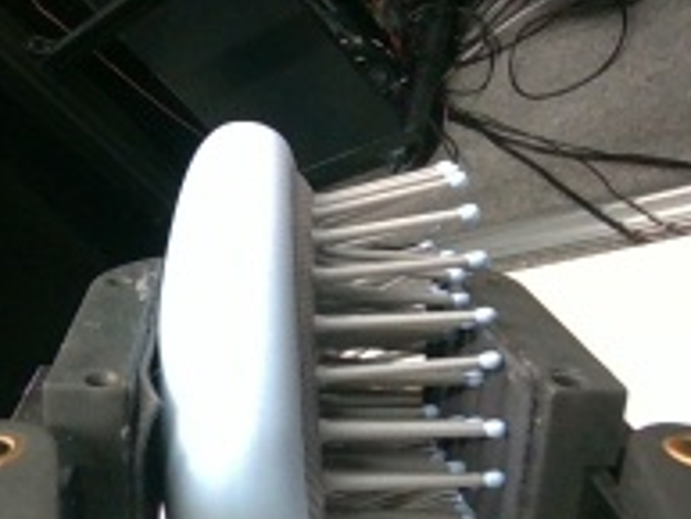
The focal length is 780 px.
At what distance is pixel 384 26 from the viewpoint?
1796 mm

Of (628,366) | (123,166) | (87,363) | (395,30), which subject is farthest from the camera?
(395,30)

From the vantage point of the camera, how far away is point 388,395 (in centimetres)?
9.2

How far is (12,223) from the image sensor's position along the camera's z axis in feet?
4.47

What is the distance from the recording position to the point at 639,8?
165.3cm

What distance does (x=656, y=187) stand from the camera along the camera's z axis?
4.404 feet

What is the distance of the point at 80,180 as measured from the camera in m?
1.45

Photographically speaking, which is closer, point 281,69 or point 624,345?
point 624,345

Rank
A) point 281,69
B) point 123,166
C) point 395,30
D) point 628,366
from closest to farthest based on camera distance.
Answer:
point 628,366
point 123,166
point 281,69
point 395,30

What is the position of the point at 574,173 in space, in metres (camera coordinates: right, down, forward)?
(0.404, -0.154, 1.472)

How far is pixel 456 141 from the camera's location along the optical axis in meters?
1.74

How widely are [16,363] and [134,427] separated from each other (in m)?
1.38

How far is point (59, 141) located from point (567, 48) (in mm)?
1061

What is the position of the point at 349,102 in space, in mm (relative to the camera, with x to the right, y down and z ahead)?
(2, -327, 1641)

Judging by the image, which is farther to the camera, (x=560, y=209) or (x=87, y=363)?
(x=560, y=209)

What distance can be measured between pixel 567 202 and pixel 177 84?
2.545ft

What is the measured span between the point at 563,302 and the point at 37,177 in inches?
47.24

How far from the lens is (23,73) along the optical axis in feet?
4.17

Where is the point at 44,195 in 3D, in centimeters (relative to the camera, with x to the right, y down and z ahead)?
(-57.7, -12.4, 143.4)

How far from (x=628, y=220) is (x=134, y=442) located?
1.34 m

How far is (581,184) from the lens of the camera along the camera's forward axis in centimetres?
144.9

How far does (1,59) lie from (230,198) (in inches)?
52.19

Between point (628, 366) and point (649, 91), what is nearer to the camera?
point (628, 366)
